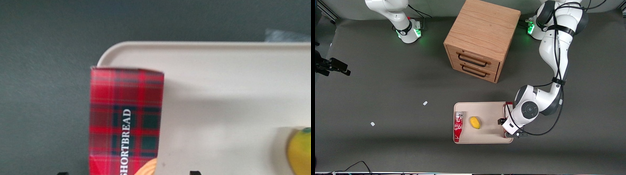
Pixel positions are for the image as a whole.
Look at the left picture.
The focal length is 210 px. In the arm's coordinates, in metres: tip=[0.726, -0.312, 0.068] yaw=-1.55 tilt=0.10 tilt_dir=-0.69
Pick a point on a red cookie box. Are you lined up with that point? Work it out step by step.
Red cookie box: pixel (124, 147)
Spot straight below the gripper: (128, 173)
Gap right in the picture ≈ -0.001 m
Gap up in the picture ≈ 0.034 m
Picture right, in the arm's axes = (cos(yaw), sin(yaw)) = (cos(-1.55), sin(-1.55)) = (0.021, -1.000)
Picture up, in the arm's axes = (-sin(yaw), cos(yaw)) = (1.000, 0.021)
Move = gap right × picture right + gap up × picture up = -0.001 × (0.021, -1.000) + 0.034 × (1.000, 0.021) = (0.034, 0.002) m
Target = tip + move = (0.726, -0.312) + (0.034, 0.002) = (0.760, -0.310) m
Distance to move = √(0.034² + 0.002²) = 0.034 m
Lined up (within 0.02 m)? 0.034 ≥ 0.02, so no
